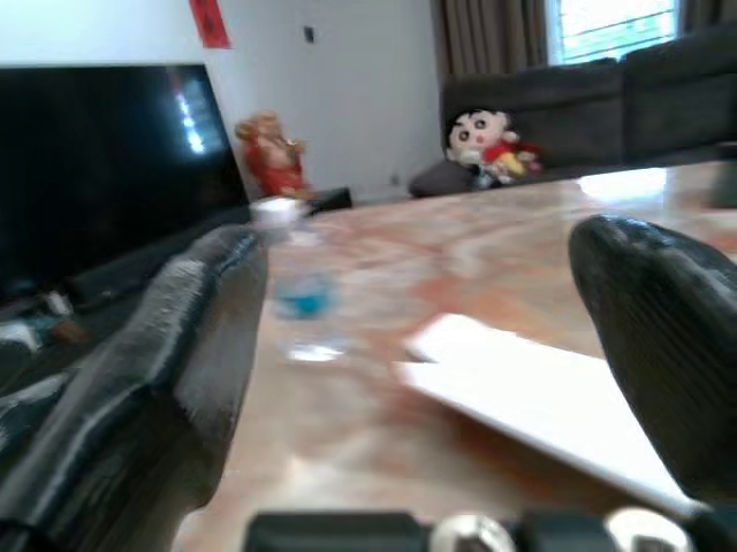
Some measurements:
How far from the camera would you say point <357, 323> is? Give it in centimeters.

Point <357, 323> sits about 43.6 centimeters away.

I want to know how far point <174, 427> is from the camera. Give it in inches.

Roughly 2.4 inches from the viewpoint.

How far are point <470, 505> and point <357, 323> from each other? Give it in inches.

That's roughly 9.0 inches.

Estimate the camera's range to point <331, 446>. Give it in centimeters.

That's 28.6 centimeters.

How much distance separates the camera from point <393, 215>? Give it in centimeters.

The depth is 80.2 centimeters.

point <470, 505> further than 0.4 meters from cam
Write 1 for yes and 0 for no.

0

